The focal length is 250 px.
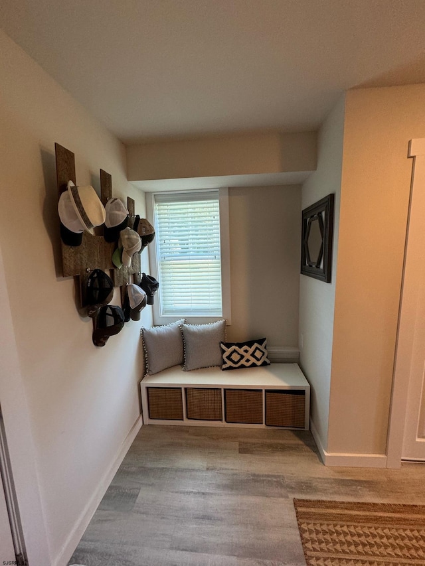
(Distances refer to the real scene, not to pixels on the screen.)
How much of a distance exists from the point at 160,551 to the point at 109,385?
94 cm

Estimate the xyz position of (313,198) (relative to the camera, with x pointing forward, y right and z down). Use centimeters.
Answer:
(206, 83, -69)

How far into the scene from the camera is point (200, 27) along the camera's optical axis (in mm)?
1024

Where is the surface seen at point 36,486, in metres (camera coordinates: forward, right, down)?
(1.12, -0.78, 0.91)

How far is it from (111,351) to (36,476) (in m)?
0.78

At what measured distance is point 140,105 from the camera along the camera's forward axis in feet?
5.05

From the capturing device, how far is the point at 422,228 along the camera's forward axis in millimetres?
1526

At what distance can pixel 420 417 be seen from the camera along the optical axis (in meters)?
1.76

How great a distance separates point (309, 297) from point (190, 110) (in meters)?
1.70

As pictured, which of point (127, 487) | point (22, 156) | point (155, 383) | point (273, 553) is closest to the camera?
point (22, 156)

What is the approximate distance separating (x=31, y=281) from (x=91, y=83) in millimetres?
1089

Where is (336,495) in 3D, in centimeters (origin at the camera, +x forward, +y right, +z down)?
(162, 79, 136)

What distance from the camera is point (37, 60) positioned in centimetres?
117

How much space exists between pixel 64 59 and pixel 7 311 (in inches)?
46.2

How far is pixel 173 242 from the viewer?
2635 mm

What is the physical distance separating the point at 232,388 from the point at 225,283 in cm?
99

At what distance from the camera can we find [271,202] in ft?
8.04

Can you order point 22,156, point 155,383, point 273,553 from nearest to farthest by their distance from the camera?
1. point 22,156
2. point 273,553
3. point 155,383

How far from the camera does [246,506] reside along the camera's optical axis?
1.56 metres

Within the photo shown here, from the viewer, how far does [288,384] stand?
216 cm

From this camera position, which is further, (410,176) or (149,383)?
(149,383)

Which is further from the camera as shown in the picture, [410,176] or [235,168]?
[235,168]

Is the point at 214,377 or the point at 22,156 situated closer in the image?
the point at 22,156
